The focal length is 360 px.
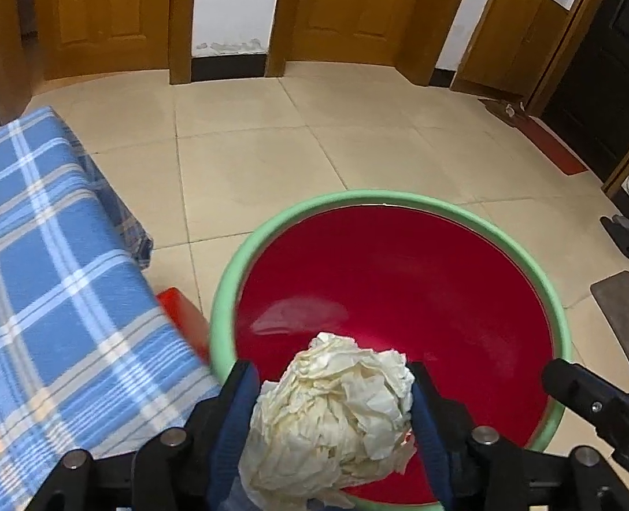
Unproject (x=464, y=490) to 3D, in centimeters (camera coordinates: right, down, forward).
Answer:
(3.1, 5.0, 5.9)

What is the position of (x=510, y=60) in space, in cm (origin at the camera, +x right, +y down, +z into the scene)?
(125.0, -130.2, 181.5)

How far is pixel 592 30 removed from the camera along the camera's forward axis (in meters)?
1.490

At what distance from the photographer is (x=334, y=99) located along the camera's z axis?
1.505 meters

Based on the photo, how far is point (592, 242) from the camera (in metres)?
1.259

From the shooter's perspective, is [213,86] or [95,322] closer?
[95,322]

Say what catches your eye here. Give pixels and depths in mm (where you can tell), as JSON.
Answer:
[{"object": "blue checked cloth", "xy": [22, 271]}, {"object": "crumpled paper ball", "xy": [334, 415], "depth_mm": 104}, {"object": "bin", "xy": [398, 300]}]

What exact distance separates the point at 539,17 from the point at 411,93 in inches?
43.19

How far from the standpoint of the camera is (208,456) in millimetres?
70

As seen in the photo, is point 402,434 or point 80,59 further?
point 80,59

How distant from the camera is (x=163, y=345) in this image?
0.478ft

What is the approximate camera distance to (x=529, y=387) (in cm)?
21.7

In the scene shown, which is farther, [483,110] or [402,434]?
[483,110]

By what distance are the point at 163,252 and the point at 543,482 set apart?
89.9 cm

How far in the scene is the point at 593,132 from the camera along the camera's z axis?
175.2 centimetres

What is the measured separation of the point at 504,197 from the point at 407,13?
1.278m

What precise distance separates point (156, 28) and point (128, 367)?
1.770 meters

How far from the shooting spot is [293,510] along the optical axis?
0.106 m
